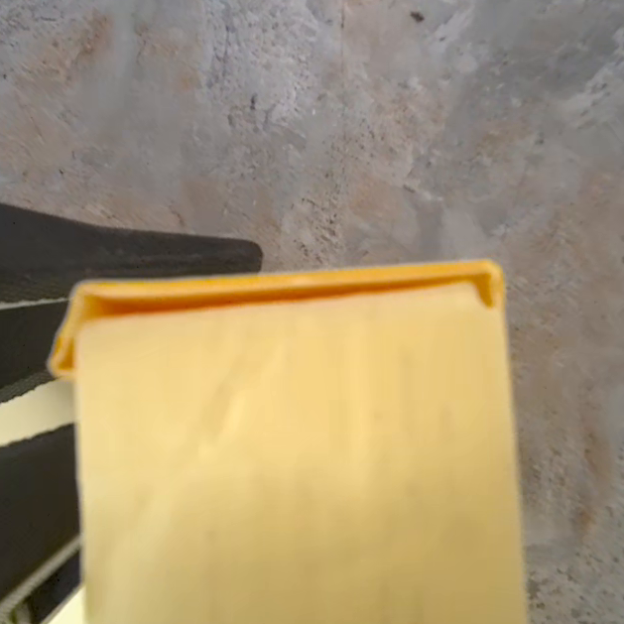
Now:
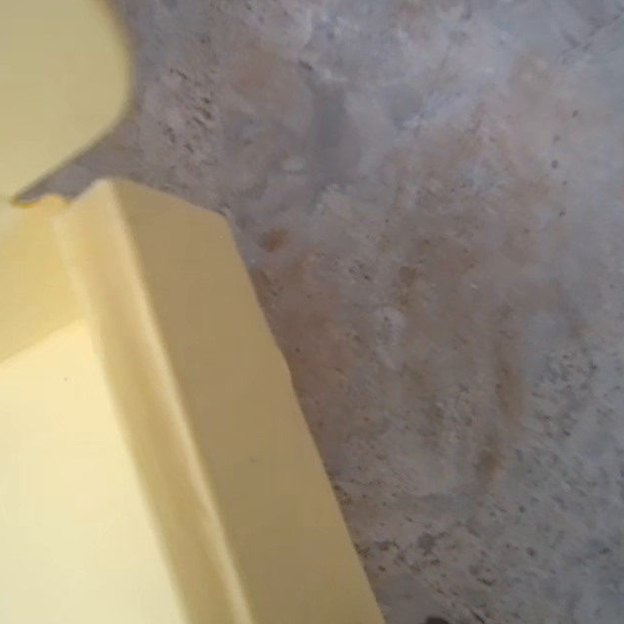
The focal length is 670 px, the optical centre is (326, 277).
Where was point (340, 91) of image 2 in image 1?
[438, 208]
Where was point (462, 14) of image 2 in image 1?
[536, 140]
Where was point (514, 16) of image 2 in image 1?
[580, 138]
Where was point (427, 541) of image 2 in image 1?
[533, 586]
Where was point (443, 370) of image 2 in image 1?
[539, 437]
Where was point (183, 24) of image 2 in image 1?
[311, 163]
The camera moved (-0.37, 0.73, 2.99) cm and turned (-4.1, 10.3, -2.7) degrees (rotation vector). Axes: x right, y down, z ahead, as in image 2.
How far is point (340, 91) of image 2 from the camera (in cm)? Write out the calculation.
Same point in image 1: (438, 208)
Lens distortion: small, but non-square pixels can throw off triangulation
Depth ≈ 12.6 cm
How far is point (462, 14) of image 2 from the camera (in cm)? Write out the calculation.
Same point in image 1: (536, 140)
Lens distortion: small, but non-square pixels can throw off triangulation
Depth ≈ 12.2 cm
